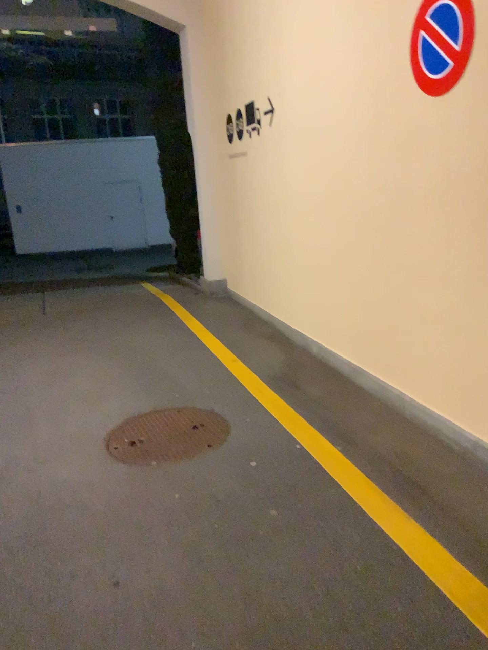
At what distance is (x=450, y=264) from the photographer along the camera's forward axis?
2701 mm

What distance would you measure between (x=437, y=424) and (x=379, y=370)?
0.65 meters

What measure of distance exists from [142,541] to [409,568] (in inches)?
43.0

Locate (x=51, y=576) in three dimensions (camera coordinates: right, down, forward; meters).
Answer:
(-0.76, 1.02, 2.12)

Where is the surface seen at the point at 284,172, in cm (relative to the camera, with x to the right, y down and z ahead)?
(36, -126, 466)

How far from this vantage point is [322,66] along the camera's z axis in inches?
146

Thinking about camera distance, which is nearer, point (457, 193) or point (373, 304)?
point (457, 193)

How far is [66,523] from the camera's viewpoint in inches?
96.8

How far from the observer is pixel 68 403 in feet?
12.7

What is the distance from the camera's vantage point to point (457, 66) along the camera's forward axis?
8.00ft

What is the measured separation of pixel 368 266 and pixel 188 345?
205 cm

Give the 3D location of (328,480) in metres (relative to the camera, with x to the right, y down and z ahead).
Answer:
(0.42, 0.80, 2.65)

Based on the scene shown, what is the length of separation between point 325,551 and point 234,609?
0.46m

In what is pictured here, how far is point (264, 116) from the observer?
4941 millimetres

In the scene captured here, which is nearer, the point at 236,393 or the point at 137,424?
the point at 137,424

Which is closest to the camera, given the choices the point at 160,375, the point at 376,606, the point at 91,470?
the point at 376,606

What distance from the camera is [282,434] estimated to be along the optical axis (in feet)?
10.4

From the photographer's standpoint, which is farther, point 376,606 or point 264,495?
point 264,495

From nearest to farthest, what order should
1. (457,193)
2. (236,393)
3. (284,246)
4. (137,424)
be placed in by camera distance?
(457,193), (137,424), (236,393), (284,246)

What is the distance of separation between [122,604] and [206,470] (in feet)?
3.15

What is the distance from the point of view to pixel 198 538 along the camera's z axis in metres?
2.29

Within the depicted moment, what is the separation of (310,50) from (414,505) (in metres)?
3.14

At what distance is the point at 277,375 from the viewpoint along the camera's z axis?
409cm
